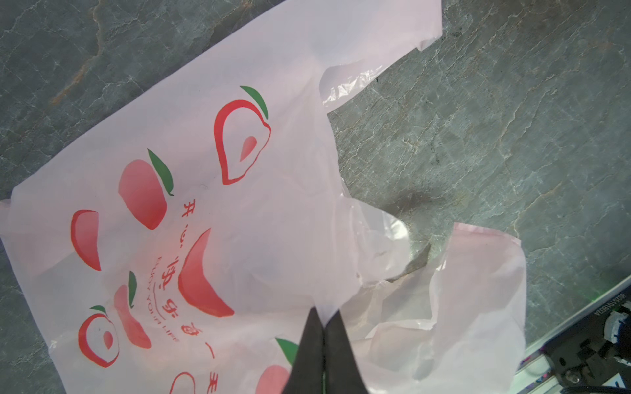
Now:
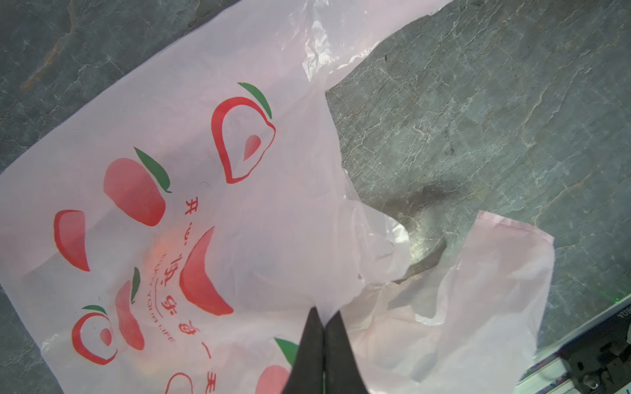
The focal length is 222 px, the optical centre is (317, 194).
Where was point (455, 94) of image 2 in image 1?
[439, 111]
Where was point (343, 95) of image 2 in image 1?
[339, 112]
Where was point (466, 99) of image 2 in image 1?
[449, 116]
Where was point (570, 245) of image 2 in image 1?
[547, 247]
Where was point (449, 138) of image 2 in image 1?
[434, 149]
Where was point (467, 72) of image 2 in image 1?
[448, 92]
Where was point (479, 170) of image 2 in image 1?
[462, 179]
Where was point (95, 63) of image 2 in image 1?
[118, 82]
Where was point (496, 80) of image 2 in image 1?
[474, 99]
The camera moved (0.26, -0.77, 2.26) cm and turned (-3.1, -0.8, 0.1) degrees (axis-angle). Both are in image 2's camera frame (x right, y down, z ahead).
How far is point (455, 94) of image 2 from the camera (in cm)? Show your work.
Same point in image 1: (439, 111)
Lens distortion: small
Without the rotation = (439, 111) rotated by (3.1, 0.8, -0.1) degrees = (446, 96)
Parallax in x = 446 - 455 = -9 px, too small to triangulate
Estimated depth: about 23.5 cm
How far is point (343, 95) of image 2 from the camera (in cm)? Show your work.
Same point in image 1: (339, 112)
Lens distortion: small
Without the rotation = (339, 112) rotated by (3.1, 0.8, -0.1) degrees = (342, 98)
Parallax in y = 98 - 95 = 3 px, too small to triangulate
Estimated depth: about 23.1 cm
